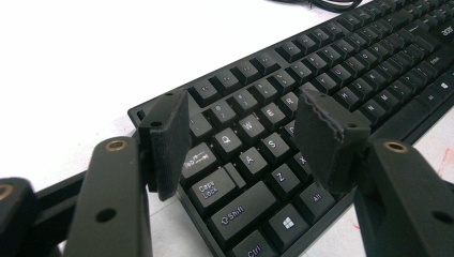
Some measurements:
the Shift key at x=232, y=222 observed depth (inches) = 5
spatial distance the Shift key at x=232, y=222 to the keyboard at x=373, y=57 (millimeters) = 185
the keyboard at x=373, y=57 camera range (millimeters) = 201
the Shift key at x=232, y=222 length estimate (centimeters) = 4
